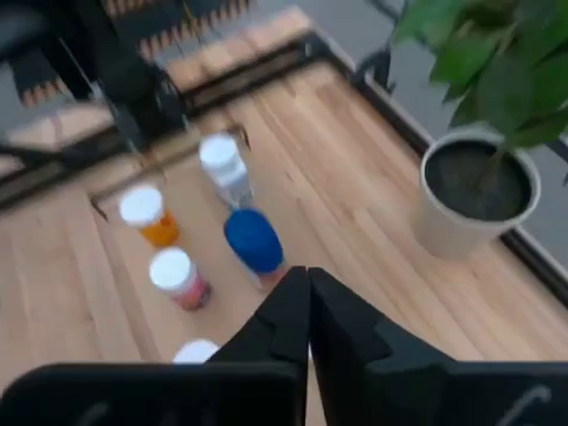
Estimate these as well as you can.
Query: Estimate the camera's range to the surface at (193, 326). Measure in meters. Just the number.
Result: 0.388
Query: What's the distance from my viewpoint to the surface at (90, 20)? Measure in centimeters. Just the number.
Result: 54.5
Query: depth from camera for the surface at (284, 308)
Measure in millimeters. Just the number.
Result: 78
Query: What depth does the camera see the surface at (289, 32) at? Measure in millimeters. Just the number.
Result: 834
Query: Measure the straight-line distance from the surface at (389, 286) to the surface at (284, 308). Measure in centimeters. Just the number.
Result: 49.6
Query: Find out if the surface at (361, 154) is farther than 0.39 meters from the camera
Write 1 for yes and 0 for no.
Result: 1
